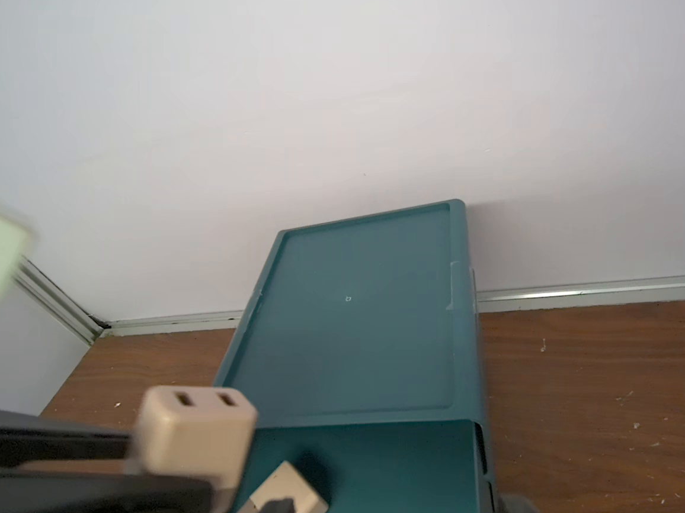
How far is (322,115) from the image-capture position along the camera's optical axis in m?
0.457

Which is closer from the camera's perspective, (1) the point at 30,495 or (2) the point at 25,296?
(1) the point at 30,495

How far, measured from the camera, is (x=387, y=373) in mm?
255

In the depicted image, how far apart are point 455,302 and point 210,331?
0.566 m

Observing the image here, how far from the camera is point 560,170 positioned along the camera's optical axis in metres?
0.423

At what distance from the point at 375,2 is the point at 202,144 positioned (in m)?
0.259

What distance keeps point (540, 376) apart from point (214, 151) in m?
0.476

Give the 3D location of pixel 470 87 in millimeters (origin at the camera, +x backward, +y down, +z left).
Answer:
(-400, -153, -128)

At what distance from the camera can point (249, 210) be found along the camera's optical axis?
56.2cm

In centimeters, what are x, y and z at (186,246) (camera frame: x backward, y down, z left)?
(-63.2, -1.1, 23.4)

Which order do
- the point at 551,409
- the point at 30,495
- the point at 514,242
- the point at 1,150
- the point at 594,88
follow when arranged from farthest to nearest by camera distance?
the point at 1,150 → the point at 514,242 → the point at 551,409 → the point at 594,88 → the point at 30,495

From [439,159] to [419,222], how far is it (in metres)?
0.119

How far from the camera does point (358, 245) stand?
14.66 inches

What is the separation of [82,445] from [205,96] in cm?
40.4

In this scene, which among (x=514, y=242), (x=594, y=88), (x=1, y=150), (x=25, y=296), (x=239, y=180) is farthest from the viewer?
(x=25, y=296)

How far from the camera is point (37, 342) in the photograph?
2.521 ft

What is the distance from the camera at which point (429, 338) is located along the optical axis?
0.863ft

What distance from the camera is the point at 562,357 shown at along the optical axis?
461 millimetres

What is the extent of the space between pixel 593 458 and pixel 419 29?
427mm

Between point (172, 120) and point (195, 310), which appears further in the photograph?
point (195, 310)

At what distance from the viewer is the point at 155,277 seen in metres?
0.699

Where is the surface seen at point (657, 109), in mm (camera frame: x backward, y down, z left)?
(-366, -128, -297)

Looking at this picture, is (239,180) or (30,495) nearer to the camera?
(30,495)
